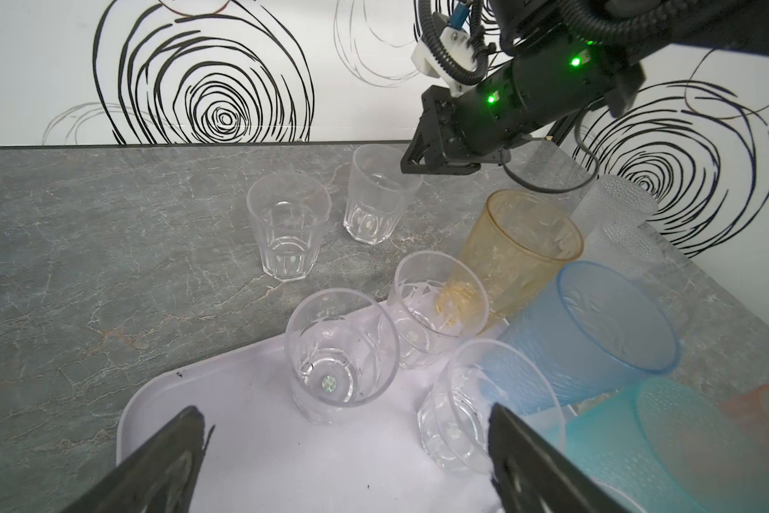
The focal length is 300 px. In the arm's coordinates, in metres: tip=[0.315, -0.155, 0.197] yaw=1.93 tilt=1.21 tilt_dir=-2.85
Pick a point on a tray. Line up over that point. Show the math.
Tray: at (278, 463)
Going straight down, the gripper lands at: (301, 494)
Offset right in the picture ~ -0.021 m
Offset up in the picture ~ 0.019 m
Picture right, in the arm's axes = (cos(yaw), sin(yaw)) = (cos(1.93), sin(1.93)) = (-0.352, 0.936)
Picture up, in the arm's axes = (-sin(yaw), cos(yaw)) = (-0.936, -0.352)
Move = offset right * picture right + offset up * picture up = -0.021 * (-0.352, 0.936) + 0.019 * (-0.936, -0.352) = (-0.010, -0.026) m
Target = tip + move = (0.315, -0.155) + (-0.010, -0.026) = (0.305, -0.181) m
Distance to move = sqrt((-0.010)**2 + (-0.026)**2) = 0.028 m
Lined up before moving (within 0.02 m)? 0.028 >= 0.02, so no
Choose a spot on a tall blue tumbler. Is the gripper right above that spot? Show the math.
Tall blue tumbler: at (580, 335)
Going straight down, the gripper lands at: (301, 494)
Offset right in the picture ~ 0.166 m
Offset up in the picture ~ 0.066 m
Picture right, in the arm's axes = (cos(yaw), sin(yaw)) = (cos(1.93), sin(1.93)) = (-0.352, 0.936)
Picture up, in the arm's axes = (-sin(yaw), cos(yaw)) = (-0.936, -0.352)
Move = offset right * picture right + offset up * picture up = 0.166 * (-0.352, 0.936) + 0.066 * (-0.936, -0.352) = (-0.120, 0.132) m
Target = tip + move = (0.315, -0.155) + (-0.120, 0.132) = (0.195, -0.023) m
Distance to move = sqrt((-0.120)**2 + 0.132**2) = 0.178 m
Lined up (within 0.02 m)? 0.178 >= 0.02, so no
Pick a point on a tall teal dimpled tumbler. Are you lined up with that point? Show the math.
Tall teal dimpled tumbler: at (655, 444)
Going straight down, the gripper lands at: (301, 494)
Offset right in the picture ~ 0.205 m
Offset up in the picture ~ 0.013 m
Picture right, in the arm's axes = (cos(yaw), sin(yaw)) = (cos(1.93), sin(1.93)) = (-0.352, 0.936)
Picture up, in the arm's axes = (-sin(yaw), cos(yaw)) = (-0.936, -0.352)
Move = offset right * picture right + offset up * picture up = 0.205 * (-0.352, 0.936) + 0.013 * (-0.936, -0.352) = (-0.084, 0.187) m
Target = tip + move = (0.315, -0.155) + (-0.084, 0.187) = (0.231, 0.032) m
Distance to move = sqrt((-0.084)**2 + 0.187**2) = 0.205 m
Lined up (within 0.02 m)? 0.205 >= 0.02, so no
